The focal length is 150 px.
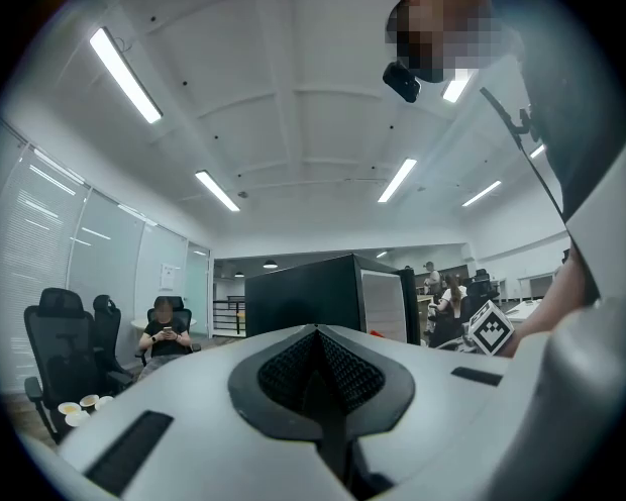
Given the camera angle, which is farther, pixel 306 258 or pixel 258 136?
pixel 306 258

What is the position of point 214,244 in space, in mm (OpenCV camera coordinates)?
(-2743, -159, 3849)

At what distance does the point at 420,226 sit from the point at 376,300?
459.4 cm

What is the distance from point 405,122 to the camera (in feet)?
6.416

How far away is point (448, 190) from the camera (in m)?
3.347

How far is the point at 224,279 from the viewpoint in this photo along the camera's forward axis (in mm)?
4270

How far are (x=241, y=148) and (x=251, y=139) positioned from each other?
29.7 cm

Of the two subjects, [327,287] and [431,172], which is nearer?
[327,287]

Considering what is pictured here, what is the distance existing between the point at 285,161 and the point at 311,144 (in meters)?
0.662

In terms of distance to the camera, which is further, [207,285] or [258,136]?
[207,285]

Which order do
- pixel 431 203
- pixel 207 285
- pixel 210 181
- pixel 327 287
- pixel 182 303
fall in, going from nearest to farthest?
pixel 327 287, pixel 182 303, pixel 210 181, pixel 207 285, pixel 431 203

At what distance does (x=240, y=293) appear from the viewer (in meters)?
4.170

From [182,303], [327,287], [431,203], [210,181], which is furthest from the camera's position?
[431,203]

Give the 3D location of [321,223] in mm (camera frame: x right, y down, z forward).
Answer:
(225, -707, 3991)

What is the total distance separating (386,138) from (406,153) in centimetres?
61.4

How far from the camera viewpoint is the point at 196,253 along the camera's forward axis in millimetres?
3241

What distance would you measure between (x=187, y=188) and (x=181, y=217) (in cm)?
69.2

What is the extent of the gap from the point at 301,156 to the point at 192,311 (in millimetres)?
4219

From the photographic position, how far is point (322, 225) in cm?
397.7

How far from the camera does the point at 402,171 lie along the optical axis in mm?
2065

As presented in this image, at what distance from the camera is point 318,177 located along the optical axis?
11.487ft

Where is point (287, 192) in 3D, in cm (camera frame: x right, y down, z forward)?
(-67.5, -152.5, 384.4)

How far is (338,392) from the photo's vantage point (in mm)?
76
